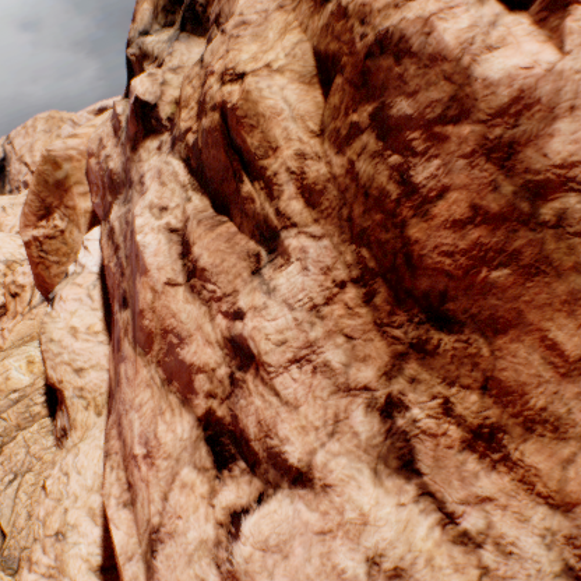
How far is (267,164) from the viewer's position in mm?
3158

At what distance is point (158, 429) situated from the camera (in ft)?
11.5

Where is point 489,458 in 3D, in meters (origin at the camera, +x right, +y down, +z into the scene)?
(0.98, 0.83, 2.38)

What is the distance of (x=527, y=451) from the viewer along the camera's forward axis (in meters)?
2.33

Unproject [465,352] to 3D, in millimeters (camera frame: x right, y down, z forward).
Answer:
(867, 302, 2341)

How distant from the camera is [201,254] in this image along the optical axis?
339 cm

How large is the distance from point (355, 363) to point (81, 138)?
762 cm

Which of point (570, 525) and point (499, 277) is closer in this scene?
point (499, 277)

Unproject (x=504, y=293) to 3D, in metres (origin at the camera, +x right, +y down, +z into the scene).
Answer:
(0.98, 0.01, 2.16)

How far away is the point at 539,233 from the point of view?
2018 mm

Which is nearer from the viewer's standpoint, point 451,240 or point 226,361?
point 451,240

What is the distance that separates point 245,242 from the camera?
332 centimetres

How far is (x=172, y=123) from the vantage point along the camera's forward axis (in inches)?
181

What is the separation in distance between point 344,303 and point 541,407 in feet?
3.47

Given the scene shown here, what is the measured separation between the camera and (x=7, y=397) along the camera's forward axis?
7038 millimetres

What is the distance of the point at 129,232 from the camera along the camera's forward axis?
462cm

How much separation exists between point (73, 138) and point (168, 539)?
7.38m

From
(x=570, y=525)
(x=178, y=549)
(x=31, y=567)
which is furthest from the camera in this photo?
(x=31, y=567)

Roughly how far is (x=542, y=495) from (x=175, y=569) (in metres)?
2.27

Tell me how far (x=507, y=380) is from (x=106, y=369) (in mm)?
4997

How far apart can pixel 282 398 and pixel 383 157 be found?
1524 mm

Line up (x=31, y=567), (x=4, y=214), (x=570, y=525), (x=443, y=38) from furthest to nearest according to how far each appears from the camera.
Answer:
(x=4, y=214) > (x=31, y=567) > (x=570, y=525) > (x=443, y=38)

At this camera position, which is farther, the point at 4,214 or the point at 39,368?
the point at 4,214
